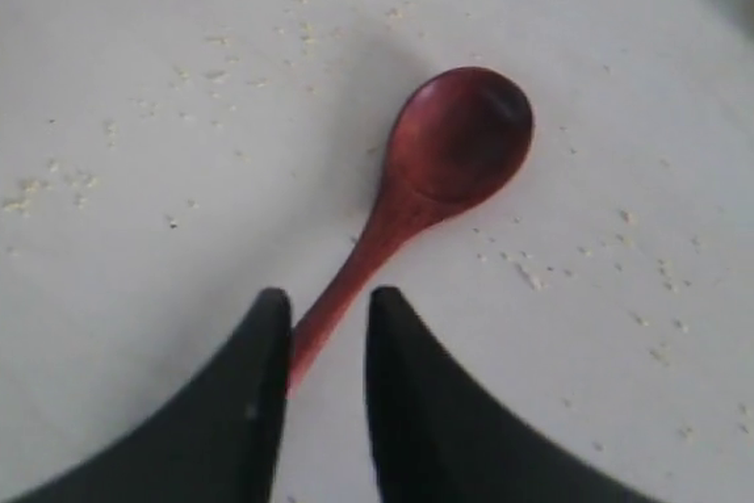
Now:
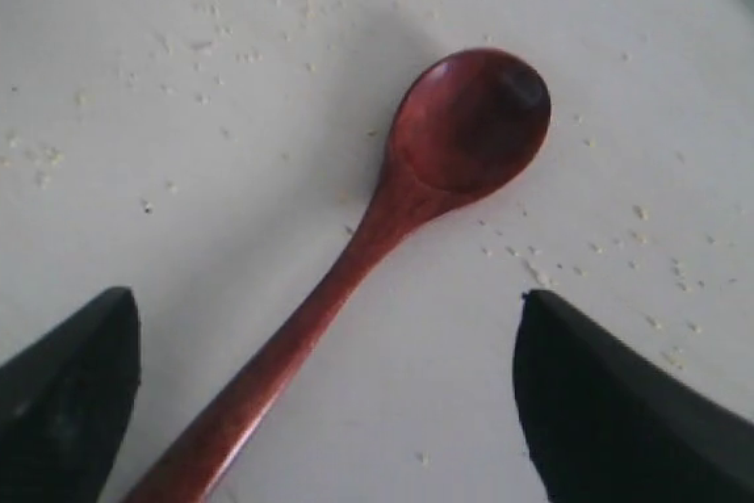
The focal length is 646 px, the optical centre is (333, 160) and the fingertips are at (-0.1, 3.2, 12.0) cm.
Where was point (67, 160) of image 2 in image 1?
[100, 183]
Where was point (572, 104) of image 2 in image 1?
[557, 115]
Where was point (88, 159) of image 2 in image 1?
[119, 181]
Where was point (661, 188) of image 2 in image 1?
[646, 193]
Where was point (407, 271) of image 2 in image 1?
[407, 276]
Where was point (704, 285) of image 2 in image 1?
[690, 285]
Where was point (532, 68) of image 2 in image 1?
[516, 85]
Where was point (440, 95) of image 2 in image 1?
[431, 113]
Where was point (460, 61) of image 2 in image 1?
[448, 81]
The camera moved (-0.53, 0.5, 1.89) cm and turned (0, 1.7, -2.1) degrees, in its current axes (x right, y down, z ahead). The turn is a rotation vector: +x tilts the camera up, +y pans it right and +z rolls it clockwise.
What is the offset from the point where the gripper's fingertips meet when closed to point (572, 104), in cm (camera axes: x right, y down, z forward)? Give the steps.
In image 1: (557, 115)
Lens distortion: small
Corrected for the turn = (557, 115) rotated by (0, -1.7, 2.1) degrees = (537, 123)
Shift in x = 537 - 572 = -35 px
Pixels from centre = 537 - 333 = 204 px
Depth = (focal length · move right - pixels from centre · move ahead) / shift = (646 · (-0.53) - 204 · 1.89) / (-35) = (-342.38 - 385.56) / (-35) = -727.94 / (-35) = 20.8 cm
Right of the camera = (x - centre x) · depth / focal length = (572 - 333) · 20.8 / 646 = 7.7 cm
Down from the camera = (y - centre y) · depth / focal length = (104 - 160) · 20.8 / 646 = -1.8 cm
Offset = (right, down, depth) - fingertips = (7.7, -1.8, 20.8) - (-0.1, 3.2, 12.0) = (7.8, -5.0, 8.8) cm
If I closed now, would that point be between the fingertips? no
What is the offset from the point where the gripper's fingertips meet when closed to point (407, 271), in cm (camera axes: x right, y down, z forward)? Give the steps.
In image 1: (407, 276)
Lens distortion: small
Corrected for the turn = (407, 276) rotated by (0, -1.7, 2.1) degrees = (383, 278)
Shift in x = 383 - 407 = -24 px
Pixels from centre = 383 - 333 = 50 px
Depth = (focal length · move right - pixels from centre · move ahead) / shift = (646 · (-0.53) - 50 · 1.89) / (-24) = (-342.38 - 94.5) / (-24) = -436.88 / (-24) = 18.2 cm
Right of the camera = (x - centre x) · depth / focal length = (407 - 333) · 18.2 / 646 = 2.1 cm
Down from the camera = (y - centre y) · depth / focal length = (271 - 160) · 18.2 / 646 = 3.1 cm
Offset = (right, down, depth) - fingertips = (2.1, 3.1, 18.2) - (-0.1, 3.2, 12.0) = (2.2, -0.1, 6.2) cm
If I closed now, would that point be between the fingertips? no
